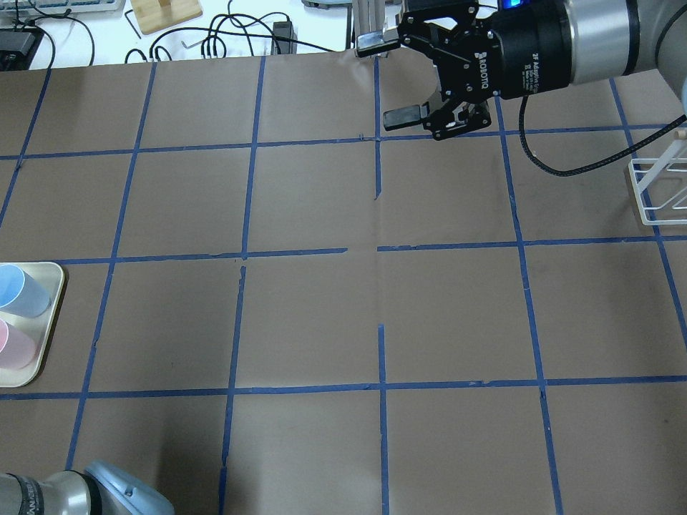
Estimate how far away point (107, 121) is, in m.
1.04
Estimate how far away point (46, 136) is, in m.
1.04
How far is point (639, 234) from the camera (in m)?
0.87
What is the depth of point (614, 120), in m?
0.97
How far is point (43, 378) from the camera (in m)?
0.82
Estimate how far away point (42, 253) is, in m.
0.92
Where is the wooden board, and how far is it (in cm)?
(152, 16), 126.4 cm
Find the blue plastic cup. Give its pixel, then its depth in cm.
(6, 287), 84.4 cm
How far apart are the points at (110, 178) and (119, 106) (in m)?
0.17
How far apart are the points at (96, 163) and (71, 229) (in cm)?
14.7
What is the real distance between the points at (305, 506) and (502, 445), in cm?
30.1
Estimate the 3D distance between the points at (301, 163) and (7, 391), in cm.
62.7
